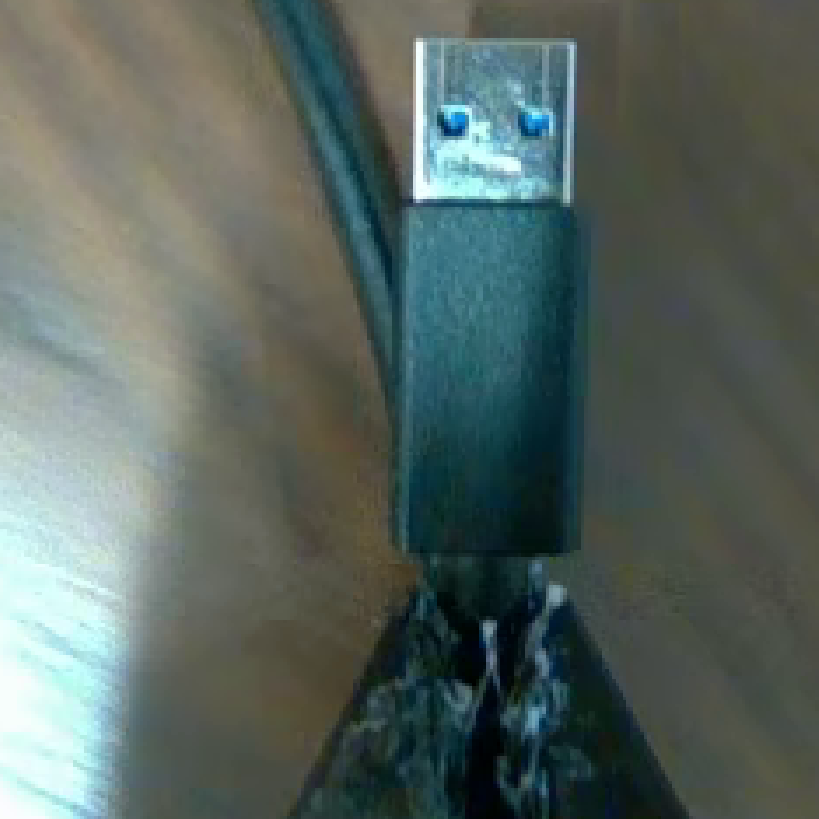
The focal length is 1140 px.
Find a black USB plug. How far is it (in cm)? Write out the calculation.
Position in the image: (491, 278)
Endpoints: (491, 43), (491, 554)
Span in pixels = 554 - 43 = 511 px
True span ~ 4.0 cm
Depth = focal length * true span / span in pixels = 1140 * 4.0 / 511 = 8.9 cm
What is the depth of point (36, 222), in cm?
9.7
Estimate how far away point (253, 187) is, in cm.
10.0
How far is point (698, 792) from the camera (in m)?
0.102
